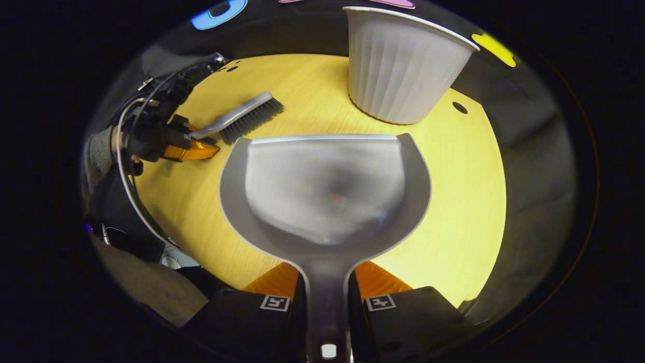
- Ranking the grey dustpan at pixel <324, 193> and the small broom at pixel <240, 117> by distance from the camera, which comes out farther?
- the small broom
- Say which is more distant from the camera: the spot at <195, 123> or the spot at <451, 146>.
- the spot at <195, 123>
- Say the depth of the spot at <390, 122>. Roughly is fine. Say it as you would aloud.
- twenty-six centimetres
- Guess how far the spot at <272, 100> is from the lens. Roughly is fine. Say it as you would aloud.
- twenty-eight centimetres
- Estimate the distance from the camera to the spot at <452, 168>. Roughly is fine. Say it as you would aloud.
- twenty-three centimetres
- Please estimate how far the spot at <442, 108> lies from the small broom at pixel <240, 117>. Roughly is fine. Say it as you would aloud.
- forty-five centimetres
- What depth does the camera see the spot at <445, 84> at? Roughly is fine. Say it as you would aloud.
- fifteen centimetres
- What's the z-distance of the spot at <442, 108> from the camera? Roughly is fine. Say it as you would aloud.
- twenty-nine centimetres
